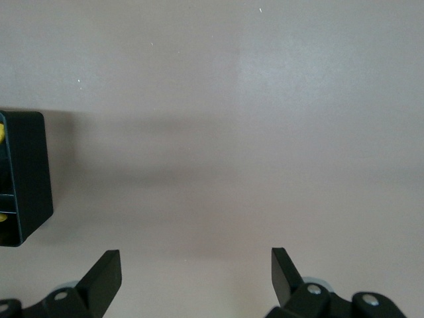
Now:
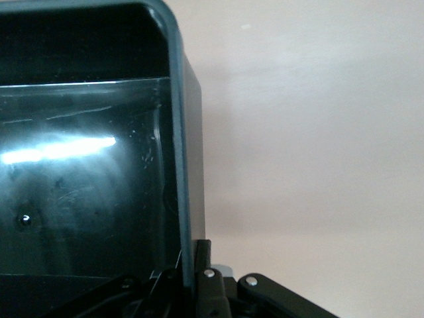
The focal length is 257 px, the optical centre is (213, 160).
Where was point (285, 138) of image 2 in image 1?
[282, 109]
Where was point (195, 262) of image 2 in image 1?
on the gripper
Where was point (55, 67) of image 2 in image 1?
out of view
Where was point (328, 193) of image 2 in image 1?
[313, 162]
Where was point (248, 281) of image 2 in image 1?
on the gripper
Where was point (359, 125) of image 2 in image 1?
[346, 107]
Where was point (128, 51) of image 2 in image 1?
out of view
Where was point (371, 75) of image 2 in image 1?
[361, 65]
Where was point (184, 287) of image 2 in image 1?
on the gripper
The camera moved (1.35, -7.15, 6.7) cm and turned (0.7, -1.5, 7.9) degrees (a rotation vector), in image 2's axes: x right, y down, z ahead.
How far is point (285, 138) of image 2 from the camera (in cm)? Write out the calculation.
Same point in image 1: (282, 109)
Lens distortion: small
Without the rotation = (282, 109) rotated by (-0.7, 1.5, -7.9) degrees = (282, 102)
Shift in y = 102 - 138 = -36 px
Pixels from centre = 102 - 160 = -58 px
Depth = (focal length * move down - pixels from centre * move ahead) / shift = (257 * (-7.15) - (-58) * 6.7) / (-36) = (-1837.55 - (-388.6)) / (-36) = -1448.95 / (-36) = 40.2 cm
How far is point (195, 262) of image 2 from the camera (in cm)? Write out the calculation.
Same point in image 1: it moves with the camera, so can't triangulate
Depth by eye ~ 12.9 cm
